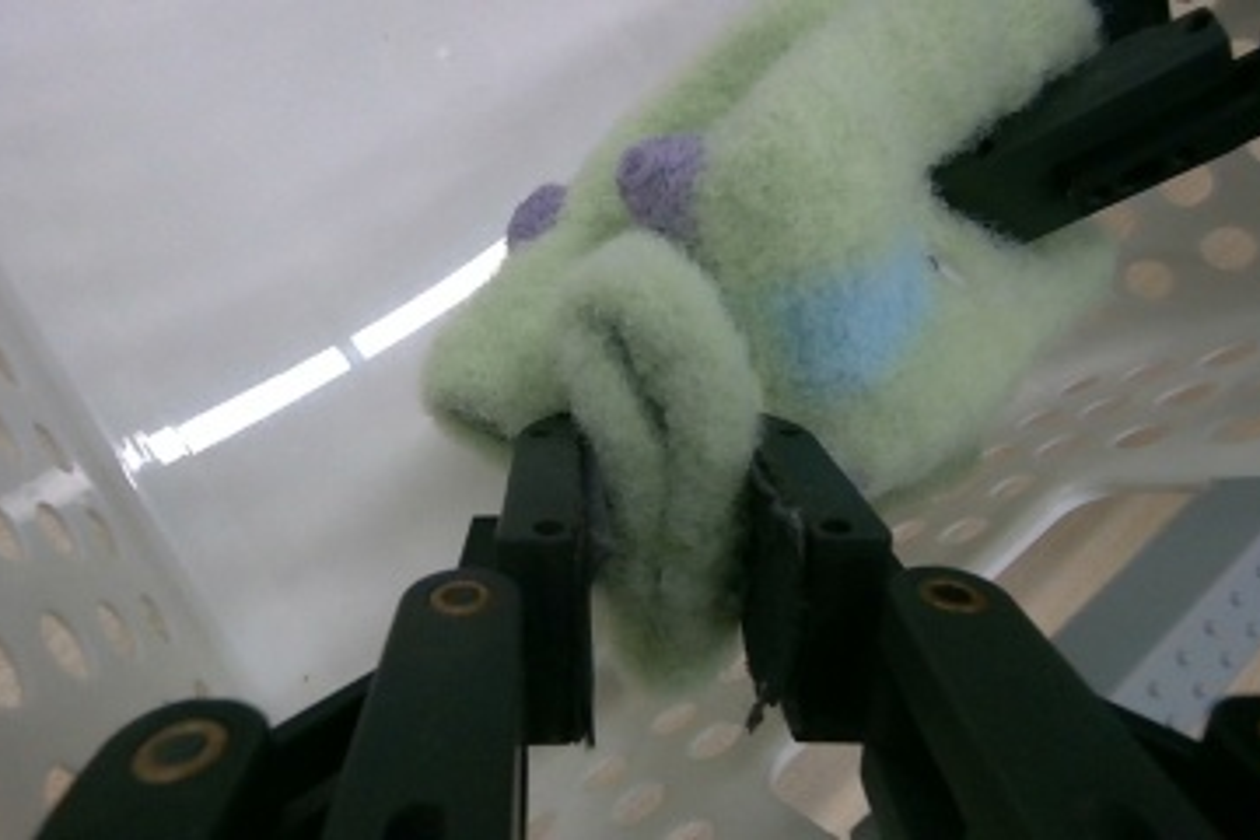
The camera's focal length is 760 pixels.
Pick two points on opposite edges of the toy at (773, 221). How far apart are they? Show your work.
True size ≈ 6.1 cm
Edge pixels: (663, 92), (964, 447)
Size in the image = √((964 − 663)² + (447 − 92)²) = 465 px
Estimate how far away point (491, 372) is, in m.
0.097
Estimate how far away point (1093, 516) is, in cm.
19.1
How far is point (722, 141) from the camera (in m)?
0.091
